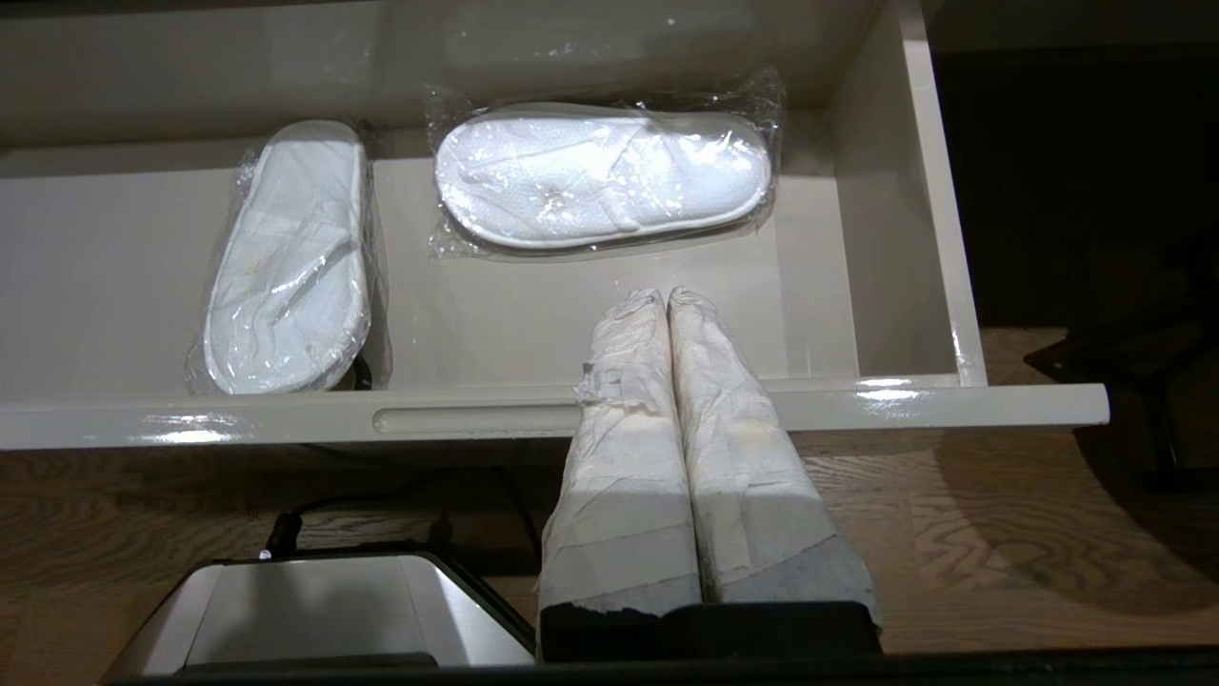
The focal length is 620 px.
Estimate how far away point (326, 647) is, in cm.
58.2
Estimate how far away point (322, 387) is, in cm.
42.8
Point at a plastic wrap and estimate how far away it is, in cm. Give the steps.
Position in the image: (573, 177)
Edge pixels: (435, 175), (778, 156)
Apparent size = sqrt((778 - 435)**2 + (175 - 156)**2) = 344 px
Physical size ~ 28.8 cm
Distance = focal length * physical size / apparent size = 620 * 28.8 / 344 = 51.9 cm
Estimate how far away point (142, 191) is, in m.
0.558
